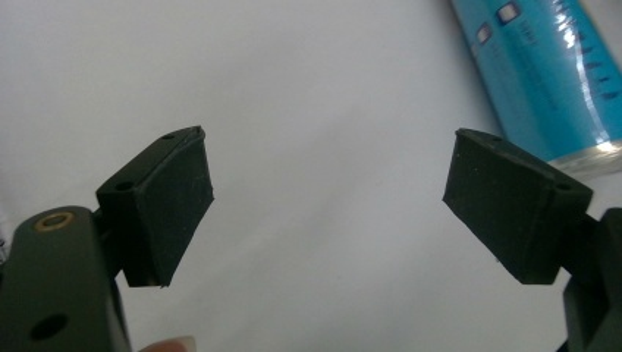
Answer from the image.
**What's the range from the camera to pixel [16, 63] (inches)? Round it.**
Roughly 7 in.

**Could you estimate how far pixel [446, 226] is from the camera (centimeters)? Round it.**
Roughly 18 cm.

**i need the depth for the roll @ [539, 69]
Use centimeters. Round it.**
Roughly 17 cm.

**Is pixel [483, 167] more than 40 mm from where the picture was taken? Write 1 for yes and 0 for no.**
1

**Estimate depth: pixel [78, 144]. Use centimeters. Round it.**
Roughly 17 cm.

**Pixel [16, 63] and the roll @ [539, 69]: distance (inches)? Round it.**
Roughly 12 in.

